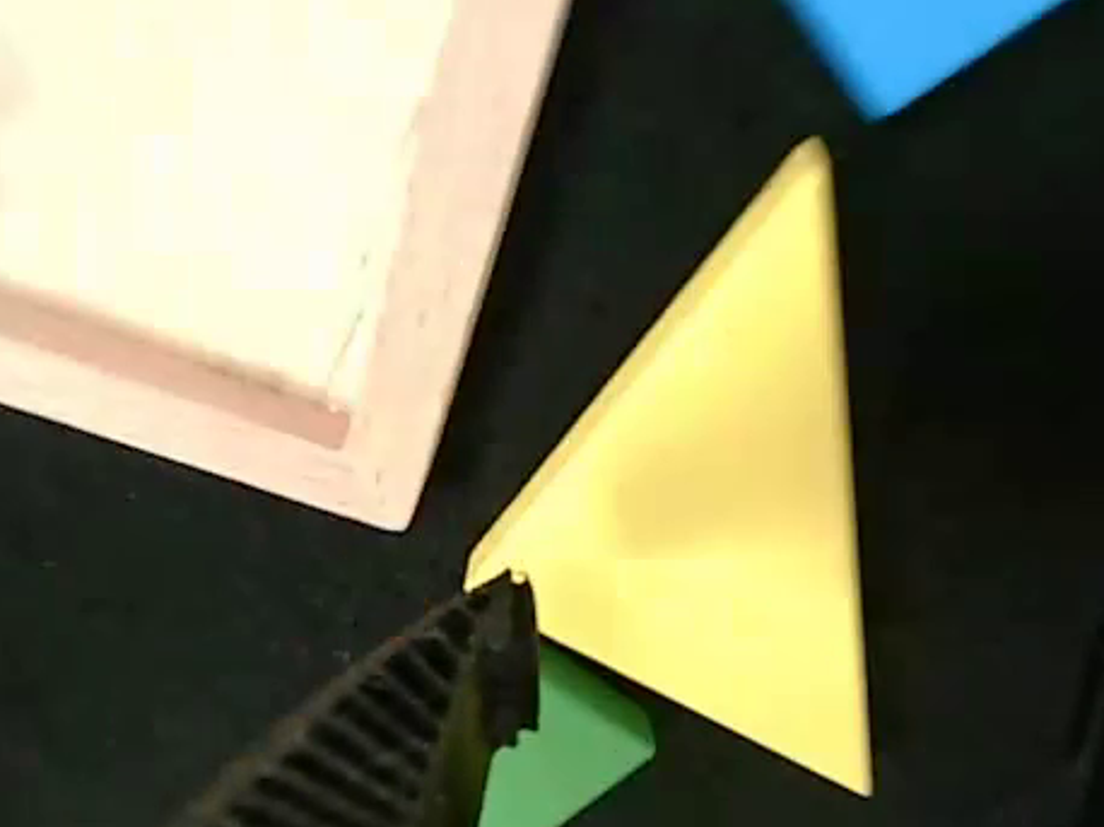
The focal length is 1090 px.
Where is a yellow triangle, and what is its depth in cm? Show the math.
Pixel: (729, 531)
Opposite edges: (525, 486), (853, 466)
Apparent size = √((853 - 525)² + (486 - 466)²) = 329 px
True size ≈ 4.2 cm
Depth = focal length · true size / apparent size = 1090 · 4.2 / 329 = 13.9 cm
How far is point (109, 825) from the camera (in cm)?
19.4
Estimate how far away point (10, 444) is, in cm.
14.7
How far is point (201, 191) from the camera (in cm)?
12.2
